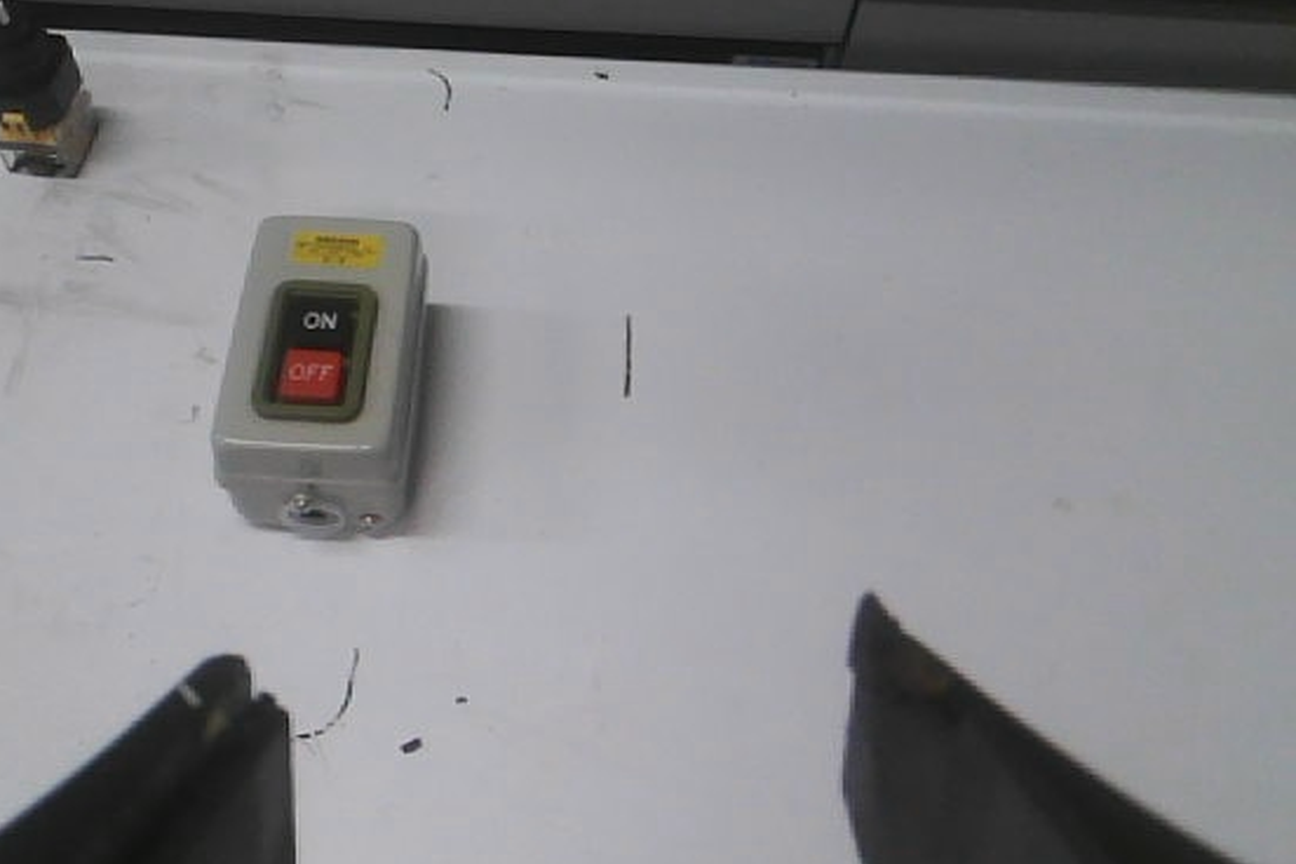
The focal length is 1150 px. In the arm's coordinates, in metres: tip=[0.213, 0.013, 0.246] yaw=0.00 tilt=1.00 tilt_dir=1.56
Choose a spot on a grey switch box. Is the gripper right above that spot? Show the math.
Grey switch box: pixel (313, 430)
Spot straight below the gripper: below the image
Offset right in the image ≈ -0.072 m
Offset up in the image ≈ 0.159 m
Image right, in the arm's axes = (cos(yaw), sin(yaw)) = (cos(0.00), sin(0.00)) = (1.000, 0.000)
Image up, in the arm's axes = (-sin(yaw), cos(yaw)) = (0.000, 1.000)
Move = offset right × image right + offset up × image up = -0.072 × (1.000, 0.000) + 0.159 × (0.000, 1.000) = (-0.072, 0.159) m
Target = tip + move = (0.213, 0.013) + (-0.072, 0.159) = (0.141, 0.172) m
Length of the move = √((-0.072)² + 0.159²) = 0.175 m
Lined up (within 0.02 m)? 0.175 ≥ 0.02, so no
